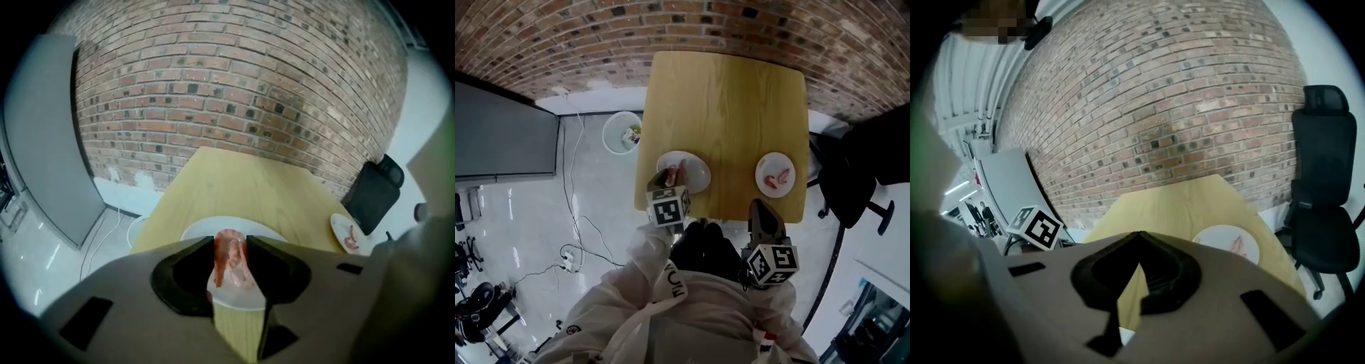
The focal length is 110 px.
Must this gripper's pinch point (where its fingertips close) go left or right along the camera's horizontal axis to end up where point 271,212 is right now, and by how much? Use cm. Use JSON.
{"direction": "right", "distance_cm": 8.6}

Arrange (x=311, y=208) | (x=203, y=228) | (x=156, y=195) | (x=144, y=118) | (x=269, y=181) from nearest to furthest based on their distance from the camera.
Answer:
(x=203, y=228), (x=311, y=208), (x=269, y=181), (x=144, y=118), (x=156, y=195)

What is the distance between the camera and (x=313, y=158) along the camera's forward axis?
20.93 inches

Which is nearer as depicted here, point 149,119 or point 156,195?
point 149,119

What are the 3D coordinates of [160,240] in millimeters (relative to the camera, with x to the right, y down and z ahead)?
(-103, 87, 134)

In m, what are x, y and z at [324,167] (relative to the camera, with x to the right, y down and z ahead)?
(0.626, -0.103, 0.565)

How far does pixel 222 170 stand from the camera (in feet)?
1.11

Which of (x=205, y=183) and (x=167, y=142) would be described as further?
(x=167, y=142)

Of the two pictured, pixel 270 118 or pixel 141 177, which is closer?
pixel 270 118

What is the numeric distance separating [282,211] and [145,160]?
0.72 m

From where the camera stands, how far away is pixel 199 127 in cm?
45.0

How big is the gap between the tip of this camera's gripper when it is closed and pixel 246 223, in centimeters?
7.4

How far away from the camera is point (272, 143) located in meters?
0.49

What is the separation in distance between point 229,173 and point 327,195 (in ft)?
1.38

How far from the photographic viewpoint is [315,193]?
0.35m

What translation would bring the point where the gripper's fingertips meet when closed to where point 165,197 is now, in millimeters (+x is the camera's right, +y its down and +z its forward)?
(-141, -24, 93)

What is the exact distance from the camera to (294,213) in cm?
23.7

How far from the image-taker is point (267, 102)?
15.07 inches

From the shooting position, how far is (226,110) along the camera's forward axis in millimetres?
408

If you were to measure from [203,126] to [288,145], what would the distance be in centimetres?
43.7

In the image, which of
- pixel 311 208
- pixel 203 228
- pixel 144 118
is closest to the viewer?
pixel 203 228

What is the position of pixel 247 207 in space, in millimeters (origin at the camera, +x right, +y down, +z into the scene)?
(40, 53, 229)

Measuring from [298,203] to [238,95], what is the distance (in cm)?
46.0

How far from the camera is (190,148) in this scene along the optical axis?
50.9cm

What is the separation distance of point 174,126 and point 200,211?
453 millimetres

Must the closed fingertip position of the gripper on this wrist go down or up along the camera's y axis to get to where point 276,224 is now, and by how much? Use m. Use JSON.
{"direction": "down", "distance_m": 0.033}

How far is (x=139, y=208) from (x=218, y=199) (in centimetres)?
99.4
